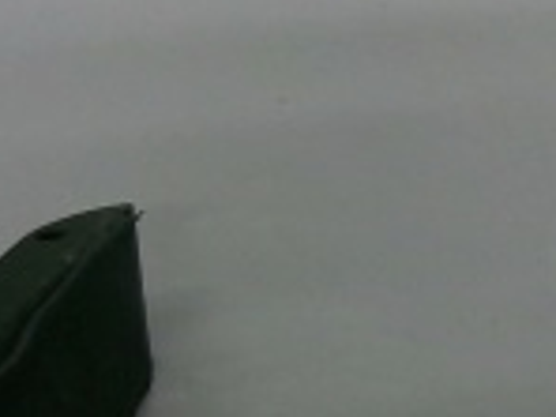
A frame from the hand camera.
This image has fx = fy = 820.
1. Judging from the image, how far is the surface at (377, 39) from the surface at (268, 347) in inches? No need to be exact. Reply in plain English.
The actual distance between the surface at (377, 39) and the surface at (268, 347) is close to 2 inches.
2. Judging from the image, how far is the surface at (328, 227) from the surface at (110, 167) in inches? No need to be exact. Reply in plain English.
The actual distance between the surface at (328, 227) and the surface at (110, 167) is close to 1 inch.
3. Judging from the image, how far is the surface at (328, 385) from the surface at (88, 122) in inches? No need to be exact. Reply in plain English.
The actual distance between the surface at (328, 385) and the surface at (88, 122) is close to 2 inches.
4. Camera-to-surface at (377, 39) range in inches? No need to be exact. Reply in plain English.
The image puts the surface at (377, 39) at a depth of 5 inches.
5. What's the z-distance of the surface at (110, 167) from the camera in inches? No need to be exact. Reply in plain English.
The surface at (110, 167) has a depth from the camera of 4 inches.
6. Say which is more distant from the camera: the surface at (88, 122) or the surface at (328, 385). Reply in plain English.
Between the surface at (88, 122) and the surface at (328, 385), the greater distance from the camera belongs to the surface at (88, 122).
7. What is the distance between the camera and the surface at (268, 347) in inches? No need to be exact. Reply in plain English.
From where the picture was taken, the surface at (268, 347) is about 4 inches away.
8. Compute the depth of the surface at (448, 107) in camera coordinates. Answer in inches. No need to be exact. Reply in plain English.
Relative to the camera, the surface at (448, 107) sits at a depth of 4 inches.
